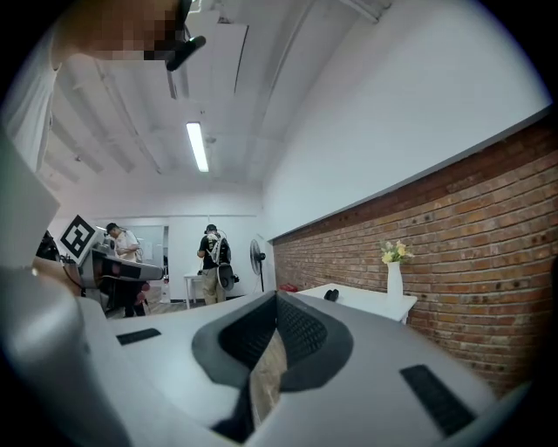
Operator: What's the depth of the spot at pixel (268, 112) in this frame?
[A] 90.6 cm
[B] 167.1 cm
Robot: [B]
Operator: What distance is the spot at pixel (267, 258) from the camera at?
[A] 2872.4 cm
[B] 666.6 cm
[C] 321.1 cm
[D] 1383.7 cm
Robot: [C]
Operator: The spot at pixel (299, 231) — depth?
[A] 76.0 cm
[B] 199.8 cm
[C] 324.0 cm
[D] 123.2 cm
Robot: [B]
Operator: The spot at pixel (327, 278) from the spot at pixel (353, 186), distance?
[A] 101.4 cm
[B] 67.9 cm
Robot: [A]
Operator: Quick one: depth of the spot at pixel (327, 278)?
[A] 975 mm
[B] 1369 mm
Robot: [B]
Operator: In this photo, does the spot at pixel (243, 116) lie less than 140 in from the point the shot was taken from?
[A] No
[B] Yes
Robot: [B]
